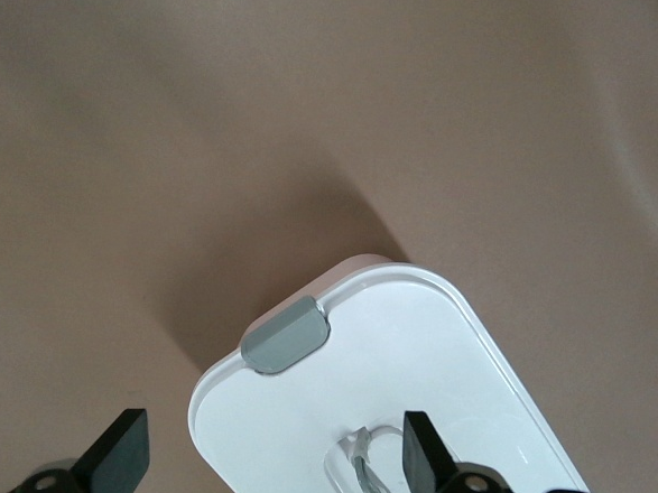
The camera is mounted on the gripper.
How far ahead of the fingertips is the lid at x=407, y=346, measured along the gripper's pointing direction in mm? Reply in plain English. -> The forward offset of the lid from the gripper's fingertips along the gripper's axis is 143 millimeters.
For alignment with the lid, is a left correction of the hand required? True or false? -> False
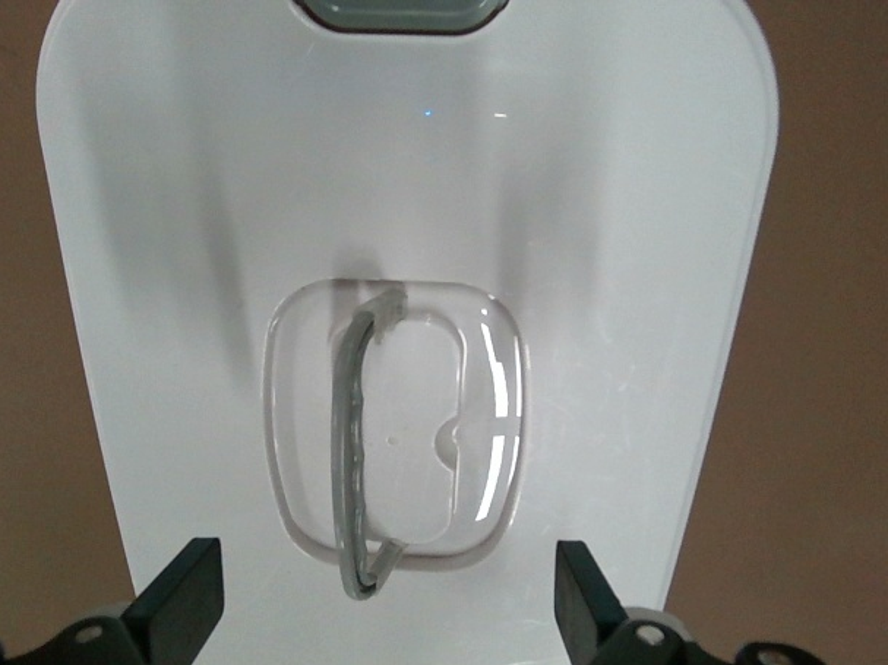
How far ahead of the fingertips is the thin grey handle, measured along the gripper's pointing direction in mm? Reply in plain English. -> The forward offset of the thin grey handle from the gripper's fingertips along the gripper's axis is 61 millimeters.
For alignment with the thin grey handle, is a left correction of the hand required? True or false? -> True
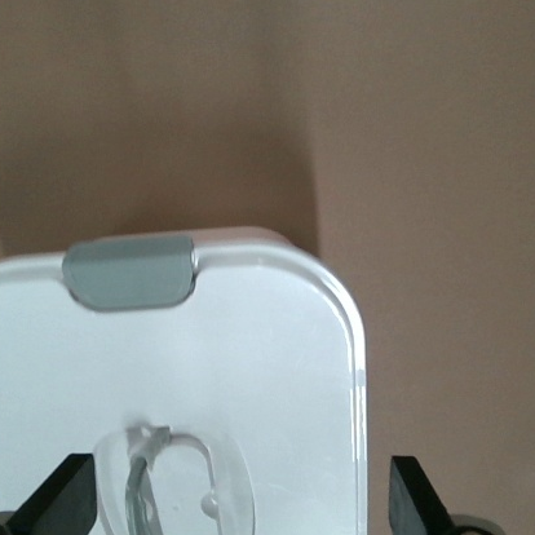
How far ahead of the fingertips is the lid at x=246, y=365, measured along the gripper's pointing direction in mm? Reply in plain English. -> The forward offset of the lid from the gripper's fingertips along the gripper's axis is 107 millimeters.
